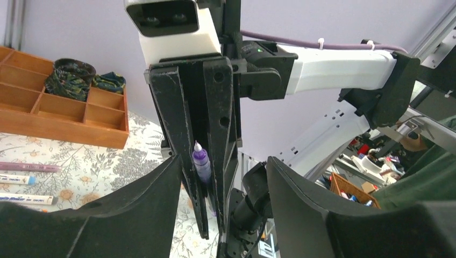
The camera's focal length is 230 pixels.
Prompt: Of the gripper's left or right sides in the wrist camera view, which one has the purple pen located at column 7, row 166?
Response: left

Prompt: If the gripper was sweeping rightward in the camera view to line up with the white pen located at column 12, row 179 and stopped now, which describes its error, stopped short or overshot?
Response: overshot

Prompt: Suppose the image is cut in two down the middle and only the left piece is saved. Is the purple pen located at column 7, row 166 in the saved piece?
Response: yes

